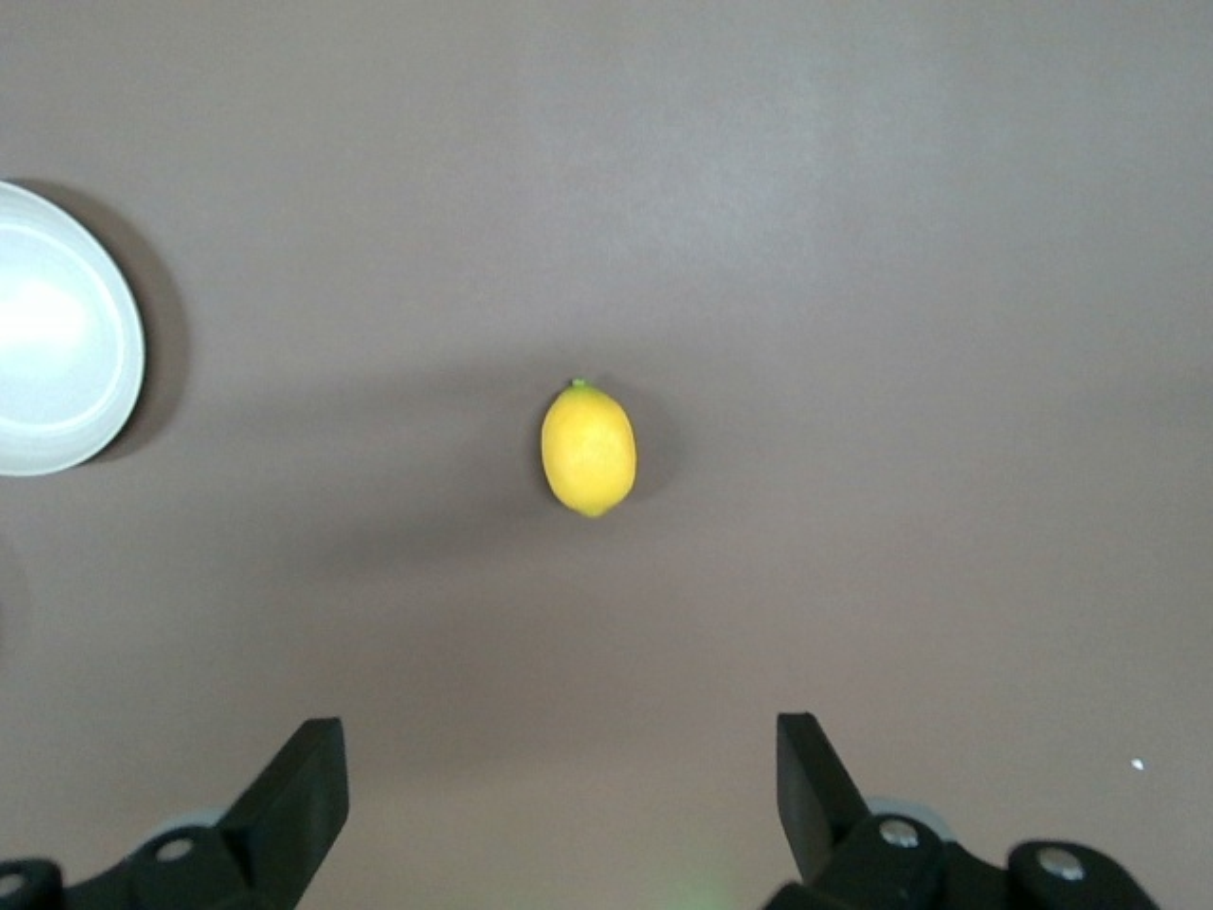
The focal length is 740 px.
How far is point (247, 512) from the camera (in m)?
0.551
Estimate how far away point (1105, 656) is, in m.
0.580
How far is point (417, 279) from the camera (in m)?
0.507
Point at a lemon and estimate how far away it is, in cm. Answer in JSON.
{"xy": [590, 450], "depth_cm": 47.4}
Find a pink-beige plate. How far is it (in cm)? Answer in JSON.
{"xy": [57, 334], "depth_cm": 50.9}
